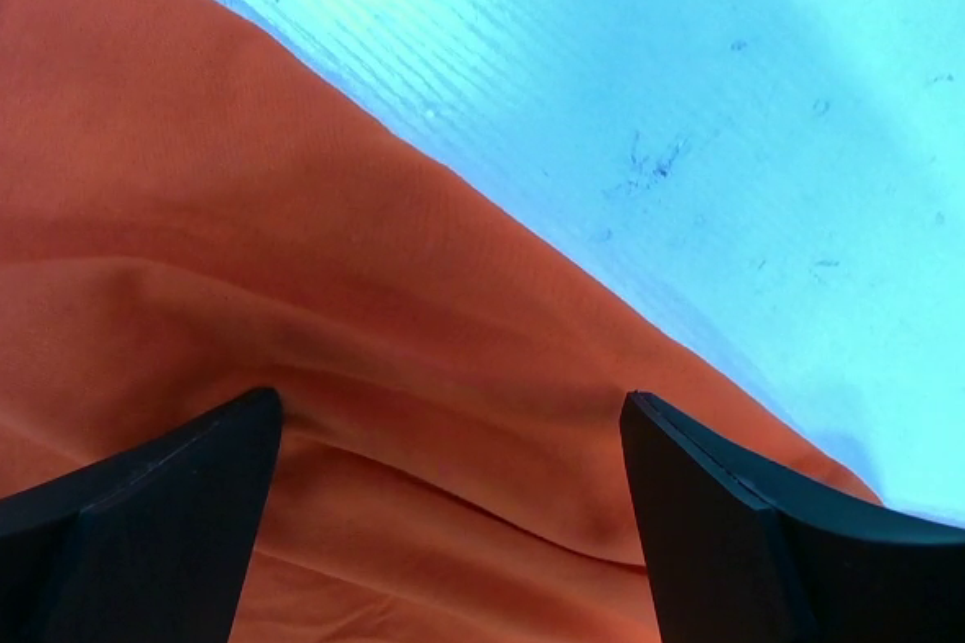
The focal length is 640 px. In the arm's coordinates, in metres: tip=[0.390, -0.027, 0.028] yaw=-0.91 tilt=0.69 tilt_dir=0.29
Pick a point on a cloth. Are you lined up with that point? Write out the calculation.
Cloth: at (188, 229)
Spot straight below the gripper: (439, 392)
Error right in the image ≈ -0.054 m
Error up in the image ≈ 0.041 m
Image right, in the arm's axes = (cos(yaw), sin(yaw)) = (cos(-0.91), sin(-0.91)) = (0.614, -0.790)
Image up, in the arm's axes = (-sin(yaw), cos(yaw)) = (0.790, 0.614)
Move = error right × image right + error up × image up = -0.054 × (0.614, -0.790) + 0.041 × (0.790, 0.614) = (-0.001, 0.068) m
New position = tip + move = (0.390, -0.027) + (-0.001, 0.068) = (0.389, 0.041) m
Length of the move = √((-0.001)² + 0.068²) = 0.068 m
Lined up (within 0.02 m)? 0.068 ≥ 0.02, so no
